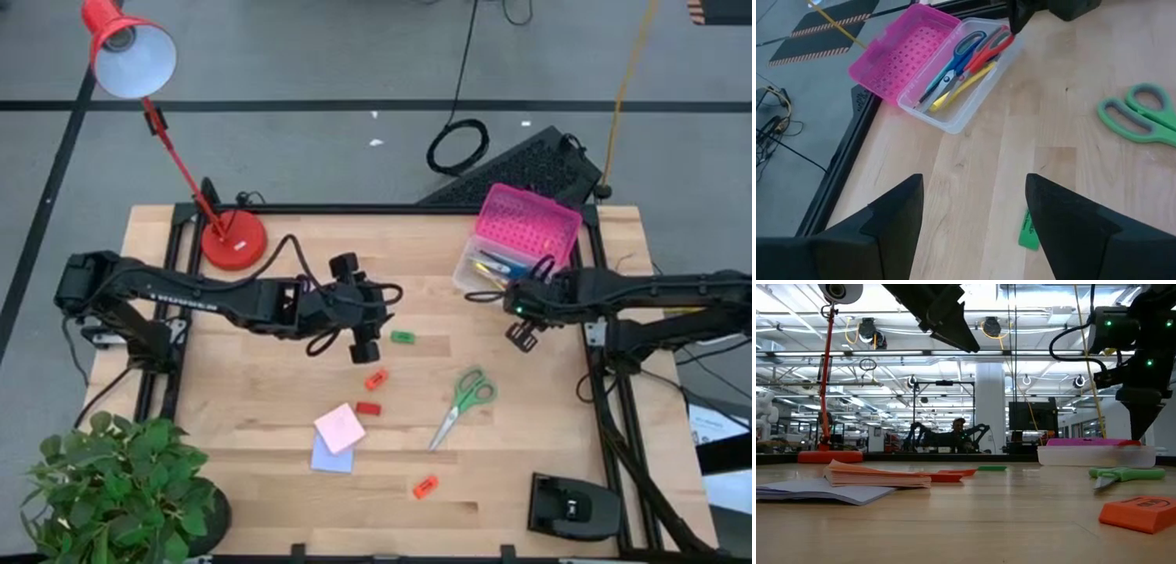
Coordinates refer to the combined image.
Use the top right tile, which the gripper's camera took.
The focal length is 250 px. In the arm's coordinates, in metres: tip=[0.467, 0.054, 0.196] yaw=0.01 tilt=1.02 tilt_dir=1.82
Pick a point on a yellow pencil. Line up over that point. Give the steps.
Yellow pencil: at (963, 84)
Going straight down, the gripper lands at: (1032, 266)
Offset right in the picture ≈ -0.058 m
Offset up in the picture ≈ 0.270 m
Picture right, in the arm's axes = (cos(yaw), sin(yaw)) = (cos(0.01), sin(0.01)) = (1.000, 0.010)
Picture up, in the arm's axes = (-sin(yaw), cos(yaw)) = (-0.010, 1.000)
Move = offset right · picture right + offset up · picture up = -0.058 · (1.000, 0.010) + 0.270 · (-0.010, 1.000) = (-0.061, 0.269) m
Goal = tip + move = (0.467, 0.054) + (-0.061, 0.269) = (0.406, 0.323) m
Length of the move = √((-0.061)² + 0.269²) = 0.276 m
Lined up already (within 0.02 m)? 0.276 ≥ 0.02, so no
